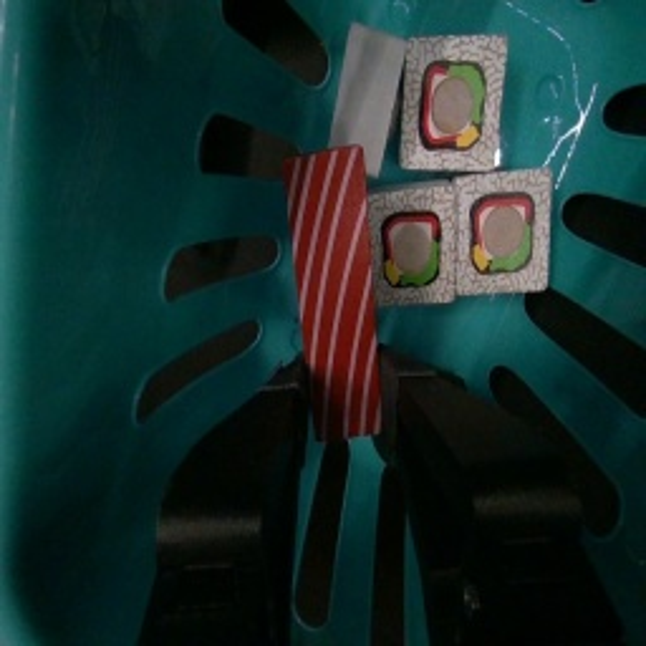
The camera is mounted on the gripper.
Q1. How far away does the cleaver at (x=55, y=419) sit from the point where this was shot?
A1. There isn't a cleaver in this view.

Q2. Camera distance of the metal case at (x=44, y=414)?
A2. I can't spot any metal case.

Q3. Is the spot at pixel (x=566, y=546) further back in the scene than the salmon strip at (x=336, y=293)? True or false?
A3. false

